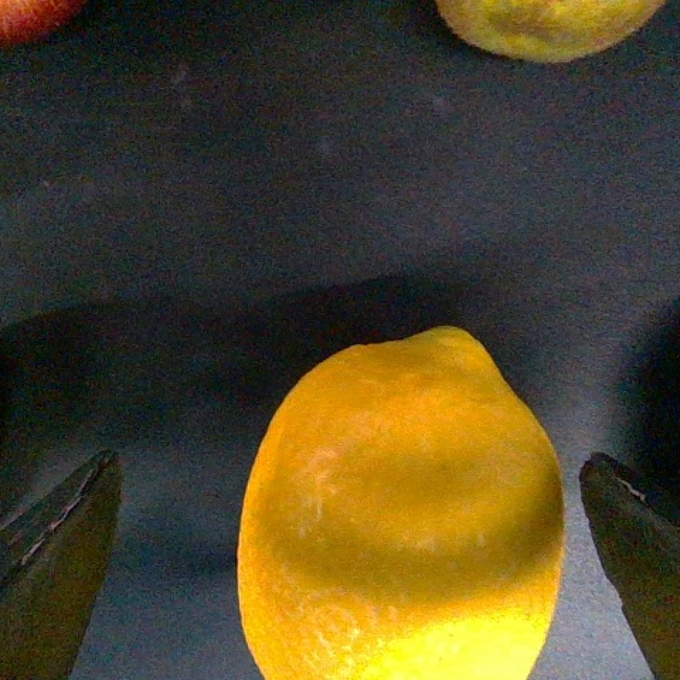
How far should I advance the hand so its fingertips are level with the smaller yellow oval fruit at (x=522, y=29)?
70 millimeters
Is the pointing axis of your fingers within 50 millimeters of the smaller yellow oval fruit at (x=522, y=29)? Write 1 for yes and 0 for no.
0
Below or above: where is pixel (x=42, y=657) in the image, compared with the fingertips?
below
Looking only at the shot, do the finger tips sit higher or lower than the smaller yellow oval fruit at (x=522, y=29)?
lower
